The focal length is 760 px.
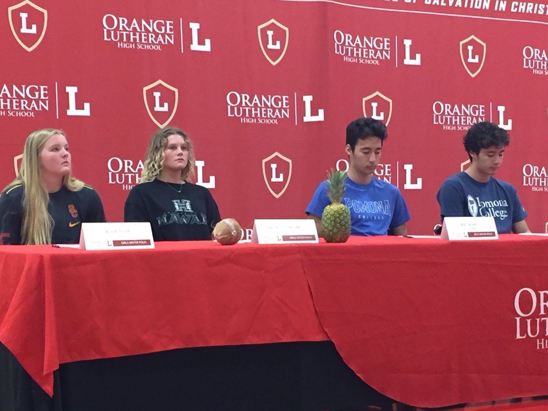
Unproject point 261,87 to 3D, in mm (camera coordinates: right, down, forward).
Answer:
(-76, -696, 4479)

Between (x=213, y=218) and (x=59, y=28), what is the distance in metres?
1.49

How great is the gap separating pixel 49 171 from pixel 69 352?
1176mm

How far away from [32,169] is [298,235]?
45.9 inches

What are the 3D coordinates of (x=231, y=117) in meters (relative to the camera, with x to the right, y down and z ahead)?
(-0.25, -0.51, 4.42)

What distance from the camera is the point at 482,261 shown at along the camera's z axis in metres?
2.67

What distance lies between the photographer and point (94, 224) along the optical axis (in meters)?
2.25

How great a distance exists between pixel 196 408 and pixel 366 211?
1306mm

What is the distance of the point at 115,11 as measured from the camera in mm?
4185

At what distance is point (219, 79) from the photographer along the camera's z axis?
440cm

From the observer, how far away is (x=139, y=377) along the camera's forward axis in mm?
2233

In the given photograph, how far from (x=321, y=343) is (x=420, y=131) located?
2681mm

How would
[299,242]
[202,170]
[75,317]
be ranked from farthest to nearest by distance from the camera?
[202,170], [299,242], [75,317]

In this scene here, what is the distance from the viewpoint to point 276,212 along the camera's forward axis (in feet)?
14.9

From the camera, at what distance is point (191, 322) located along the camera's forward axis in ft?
7.38

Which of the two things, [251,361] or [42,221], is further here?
[42,221]

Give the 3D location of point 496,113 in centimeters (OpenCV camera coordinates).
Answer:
(148, -61, 504)

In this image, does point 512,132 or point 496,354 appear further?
point 512,132

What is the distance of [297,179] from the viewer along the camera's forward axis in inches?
179

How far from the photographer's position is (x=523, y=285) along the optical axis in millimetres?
2746

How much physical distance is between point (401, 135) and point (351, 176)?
156 cm

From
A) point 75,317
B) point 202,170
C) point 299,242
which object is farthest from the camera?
point 202,170

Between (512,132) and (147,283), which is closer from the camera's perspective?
(147,283)
